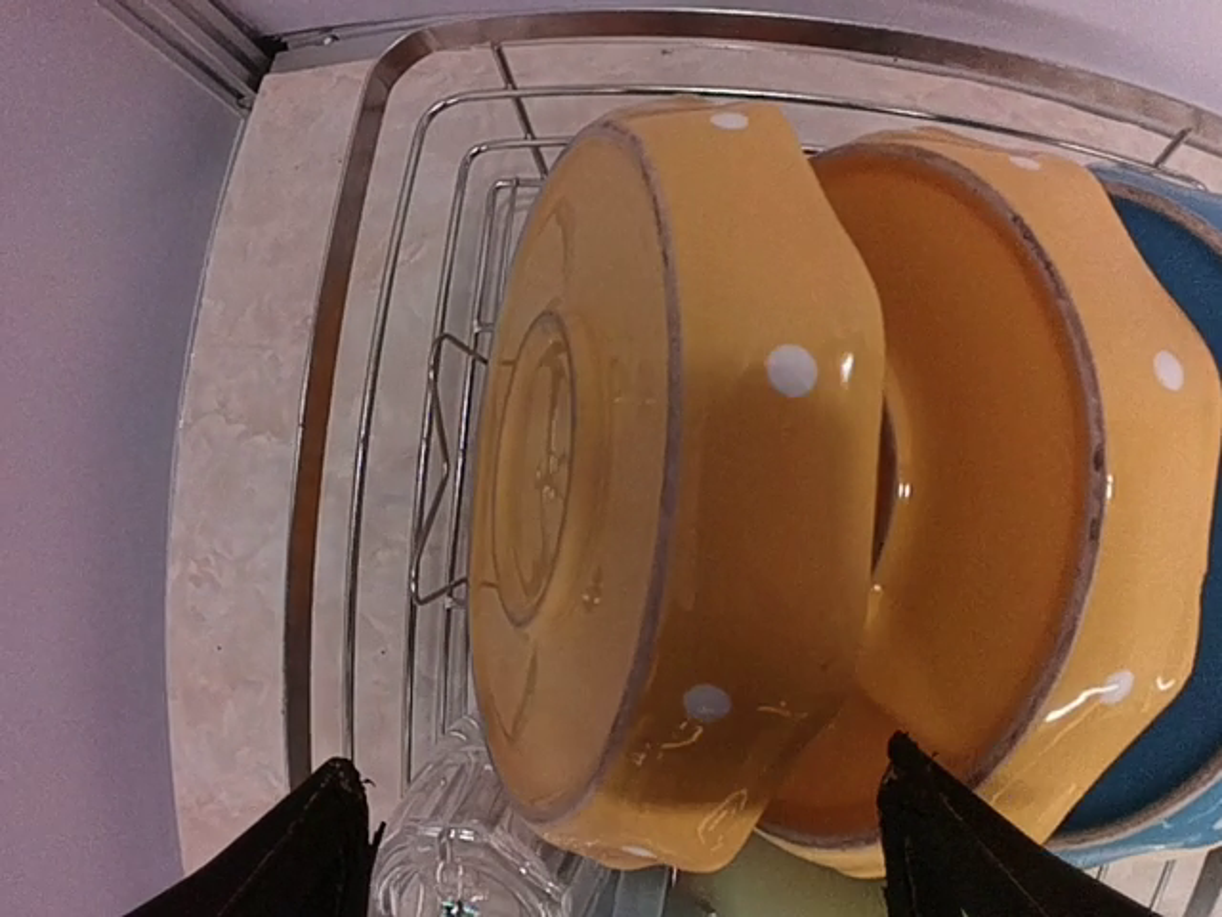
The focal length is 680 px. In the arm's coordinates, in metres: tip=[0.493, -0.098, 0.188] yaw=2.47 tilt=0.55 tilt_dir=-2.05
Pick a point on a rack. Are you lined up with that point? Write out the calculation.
Rack: pixel (489, 205)
Spot straight below the gripper: (624, 784)
Error right in the picture: about -0.076 m
Error up in the picture: about 0.184 m
Picture right, in the arm's axes = (cos(yaw), sin(yaw)) = (cos(2.47), sin(2.47)) = (-0.783, 0.622)
Picture up, in the arm's axes = (-sin(yaw), cos(yaw)) = (-0.622, -0.783)
Move = error right * picture right + error up * picture up = -0.076 * (-0.783, 0.622) + 0.184 * (-0.622, -0.783) = (-0.055, -0.191) m
Target = tip + move = (0.493, -0.098) + (-0.055, -0.191) = (0.438, -0.289) m
Distance to move = sqrt((-0.055)^2 + (-0.191)^2) = 0.199 m
Lined up (within 0.02 m)? 0.199 >= 0.02, so no
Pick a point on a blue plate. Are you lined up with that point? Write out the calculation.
Blue plate: pixel (1156, 801)
Spot straight below the gripper: (624, 784)
Error right in the picture: about 0.109 m
Error up in the picture: about -0.021 m
Picture right, in the arm's axes = (cos(yaw), sin(yaw)) = (cos(2.47), sin(2.47)) = (-0.783, 0.622)
Picture up, in the arm's axes = (-sin(yaw), cos(yaw)) = (-0.622, -0.783)
Move = error right * picture right + error up * picture up = 0.109 * (-0.783, 0.622) + (-0.021) * (-0.622, -0.783) = (-0.072, 0.084) m
Target = tip + move = (0.493, -0.098) + (-0.072, 0.084) = (0.421, -0.014) m
Distance to move = sqrt((-0.072)^2 + 0.084^2) = 0.111 m
Lined up (within 0.02 m)? 0.111 >= 0.02, so no
